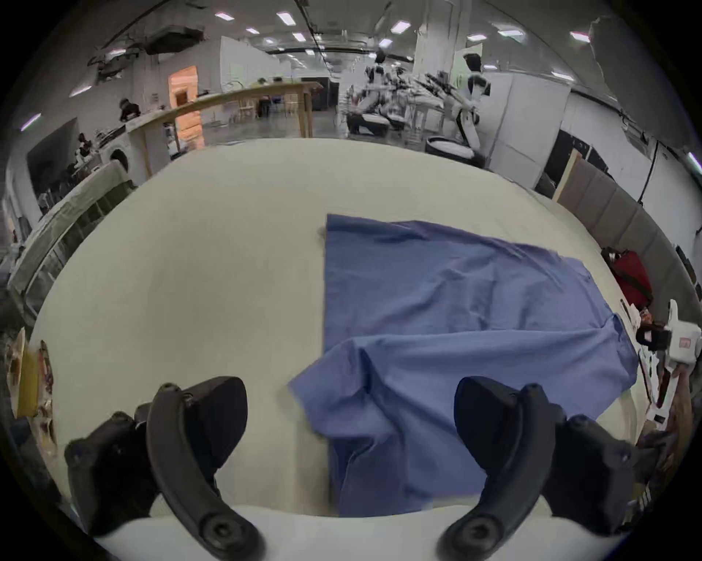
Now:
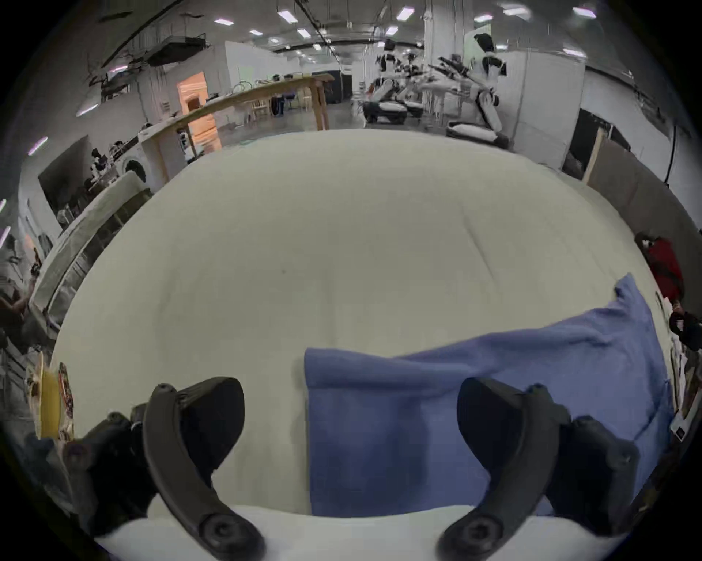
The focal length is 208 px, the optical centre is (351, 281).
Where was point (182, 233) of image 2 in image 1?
[175, 220]
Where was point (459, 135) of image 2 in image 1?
[437, 151]
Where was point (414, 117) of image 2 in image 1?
[395, 131]
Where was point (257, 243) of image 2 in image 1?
[247, 231]
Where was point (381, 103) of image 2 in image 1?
[364, 114]
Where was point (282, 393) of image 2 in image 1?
[266, 345]
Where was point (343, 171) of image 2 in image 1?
[323, 177]
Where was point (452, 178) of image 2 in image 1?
[419, 188]
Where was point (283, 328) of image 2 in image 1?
[269, 296]
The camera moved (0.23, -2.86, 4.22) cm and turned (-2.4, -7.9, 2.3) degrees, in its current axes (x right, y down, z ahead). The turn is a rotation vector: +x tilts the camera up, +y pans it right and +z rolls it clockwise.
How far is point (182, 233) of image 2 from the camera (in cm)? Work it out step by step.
In image 1: (175, 220)
Lens distortion: too large to triangulate
Estimated depth ~ 26.5 cm
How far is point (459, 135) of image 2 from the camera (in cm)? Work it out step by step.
In image 1: (437, 151)
Lens distortion: too large to triangulate
Estimated depth ~ 162.7 cm
